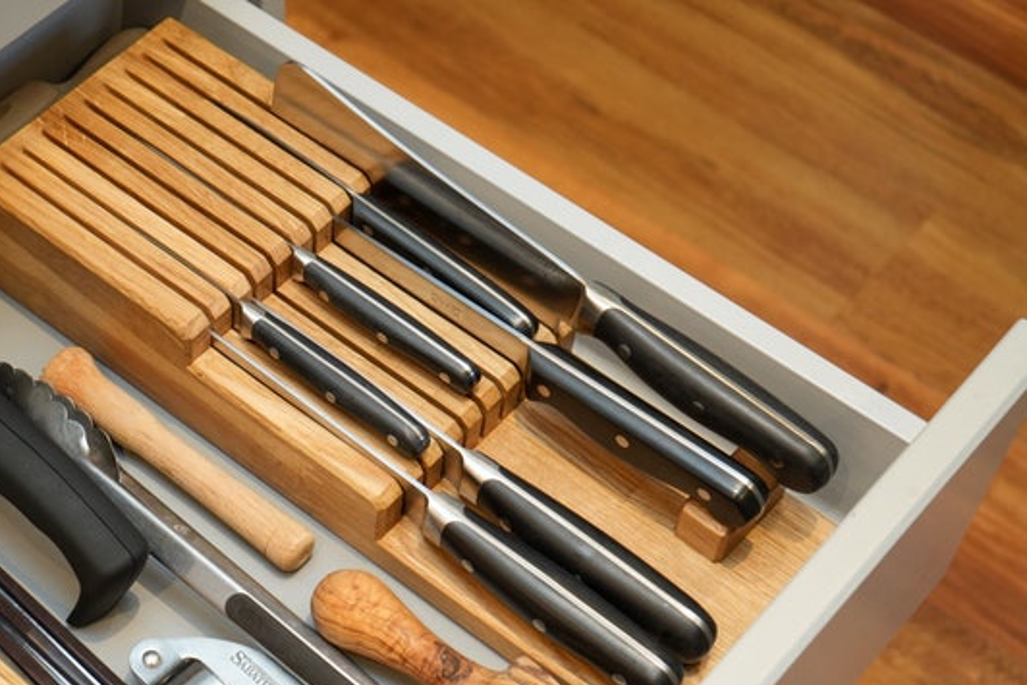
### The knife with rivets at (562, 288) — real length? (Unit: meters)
0.30 m

